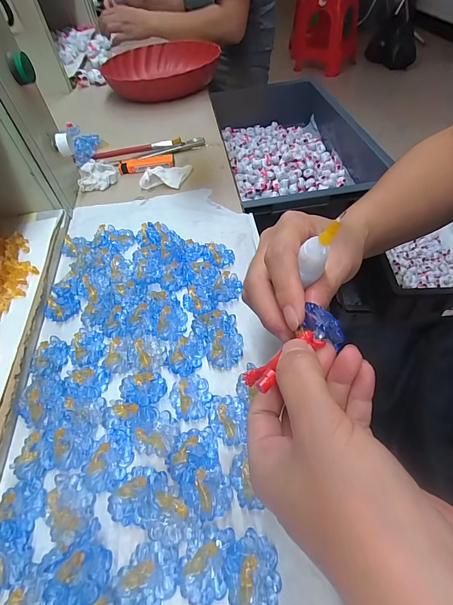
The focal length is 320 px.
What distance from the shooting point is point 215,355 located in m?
0.261

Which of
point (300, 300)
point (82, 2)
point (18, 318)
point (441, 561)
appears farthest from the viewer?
point (82, 2)

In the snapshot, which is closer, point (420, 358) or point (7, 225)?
point (420, 358)

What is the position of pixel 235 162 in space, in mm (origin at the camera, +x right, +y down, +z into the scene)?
(23, -364, 840)

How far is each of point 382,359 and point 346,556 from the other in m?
0.261

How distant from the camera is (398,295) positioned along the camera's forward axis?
2.494 ft

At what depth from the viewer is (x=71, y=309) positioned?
30.9 cm

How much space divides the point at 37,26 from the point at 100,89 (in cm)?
14.4

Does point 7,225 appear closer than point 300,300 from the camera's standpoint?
No

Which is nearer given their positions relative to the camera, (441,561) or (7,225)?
(441,561)

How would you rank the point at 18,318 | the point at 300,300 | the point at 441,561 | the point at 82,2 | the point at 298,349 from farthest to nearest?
the point at 82,2
the point at 18,318
the point at 300,300
the point at 298,349
the point at 441,561

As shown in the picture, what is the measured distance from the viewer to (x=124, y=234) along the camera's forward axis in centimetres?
36.9

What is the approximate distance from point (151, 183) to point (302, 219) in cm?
30.0

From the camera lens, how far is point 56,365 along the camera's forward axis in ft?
0.901

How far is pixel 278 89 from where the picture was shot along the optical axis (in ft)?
3.140

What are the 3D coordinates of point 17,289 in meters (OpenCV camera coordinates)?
(-0.200, -0.012, 0.308)

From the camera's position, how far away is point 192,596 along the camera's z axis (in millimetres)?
172

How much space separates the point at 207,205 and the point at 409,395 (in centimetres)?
29.8

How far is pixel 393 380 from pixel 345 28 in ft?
8.781

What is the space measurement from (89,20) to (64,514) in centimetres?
149.0

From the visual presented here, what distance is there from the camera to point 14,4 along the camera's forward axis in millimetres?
597

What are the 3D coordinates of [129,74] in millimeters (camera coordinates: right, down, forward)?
(-220, -515, 725)

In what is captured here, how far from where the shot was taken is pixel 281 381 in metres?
0.136
